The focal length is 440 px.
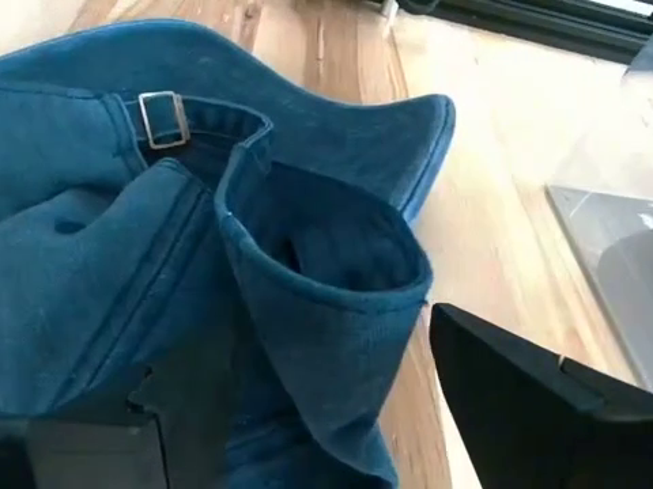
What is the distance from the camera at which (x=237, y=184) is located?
0.447 ft

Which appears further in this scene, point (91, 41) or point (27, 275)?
point (91, 41)

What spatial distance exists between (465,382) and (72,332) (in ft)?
0.318

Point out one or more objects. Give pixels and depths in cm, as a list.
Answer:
- hat (64, 231): 12.7 cm

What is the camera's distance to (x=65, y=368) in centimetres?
10.7

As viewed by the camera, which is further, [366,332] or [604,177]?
[604,177]

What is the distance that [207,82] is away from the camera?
0.204 metres

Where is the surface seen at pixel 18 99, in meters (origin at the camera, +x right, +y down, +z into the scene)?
(-0.106, -0.050, 0.143)

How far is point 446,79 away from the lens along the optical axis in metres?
0.302

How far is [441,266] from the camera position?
195mm

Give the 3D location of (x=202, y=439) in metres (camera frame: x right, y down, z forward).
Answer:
(-0.022, 0.034, 0.074)

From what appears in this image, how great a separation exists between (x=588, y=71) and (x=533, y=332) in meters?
0.287

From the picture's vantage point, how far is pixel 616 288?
21.4cm

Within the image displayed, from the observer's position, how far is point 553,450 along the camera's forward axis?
0.215 ft

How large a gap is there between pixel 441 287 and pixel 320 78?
0.498 ft

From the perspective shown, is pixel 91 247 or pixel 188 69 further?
pixel 188 69

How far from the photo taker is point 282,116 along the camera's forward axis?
0.206 metres

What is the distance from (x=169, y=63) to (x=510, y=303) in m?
0.186
